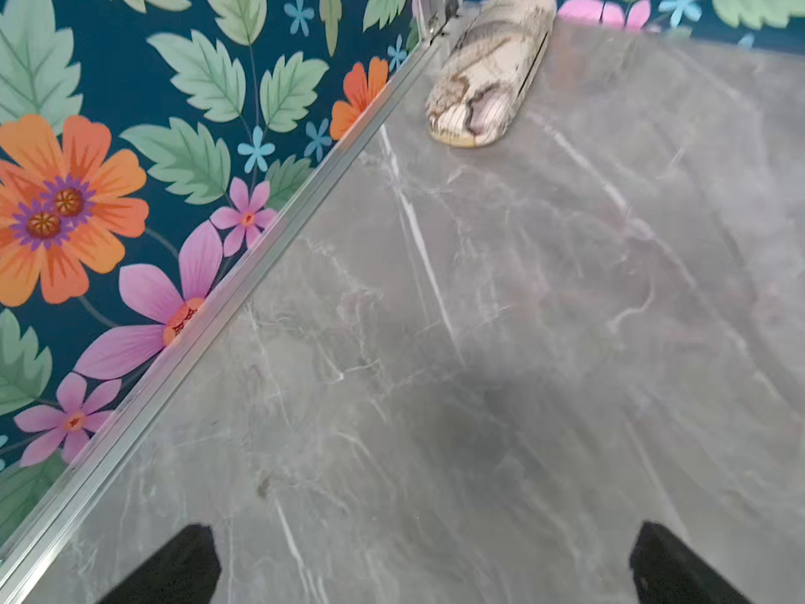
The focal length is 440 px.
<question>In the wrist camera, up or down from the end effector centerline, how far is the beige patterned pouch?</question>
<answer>Go 7.9 centimetres up.</answer>
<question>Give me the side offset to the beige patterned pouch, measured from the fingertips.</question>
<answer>3.7 centimetres to the right to line up with the beige patterned pouch.</answer>
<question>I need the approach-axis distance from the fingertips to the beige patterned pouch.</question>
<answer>Approx. 30.0 centimetres.</answer>
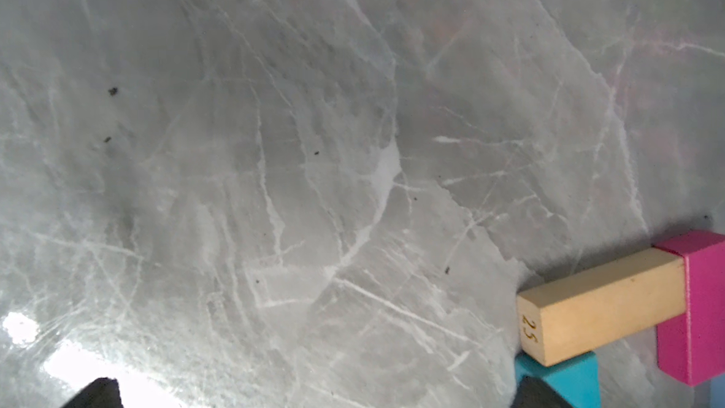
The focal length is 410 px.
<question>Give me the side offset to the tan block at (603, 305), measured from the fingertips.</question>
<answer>11.3 centimetres to the right to line up with the tan block at (603, 305).</answer>
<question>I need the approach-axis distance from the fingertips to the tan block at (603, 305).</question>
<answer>Approx. 6.5 centimetres.</answer>
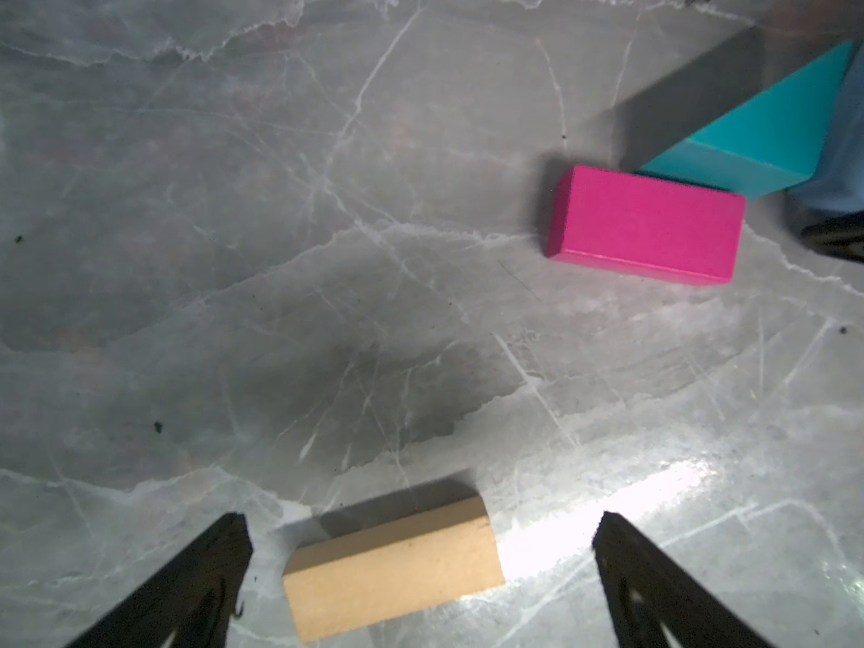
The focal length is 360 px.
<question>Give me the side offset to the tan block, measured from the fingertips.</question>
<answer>1.4 centimetres to the left to line up with the tan block.</answer>
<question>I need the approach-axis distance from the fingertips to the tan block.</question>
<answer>Approx. 1.5 centimetres.</answer>
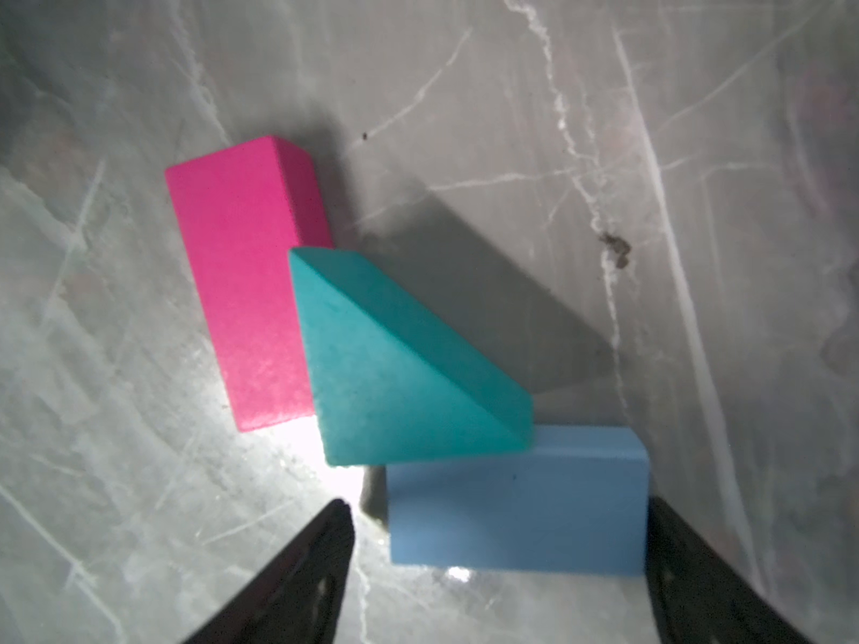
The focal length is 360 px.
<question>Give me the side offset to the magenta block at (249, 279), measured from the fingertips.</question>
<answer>5.4 centimetres to the left to line up with the magenta block at (249, 279).</answer>
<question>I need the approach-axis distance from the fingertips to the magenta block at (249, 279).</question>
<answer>Approx. 1.2 centimetres.</answer>
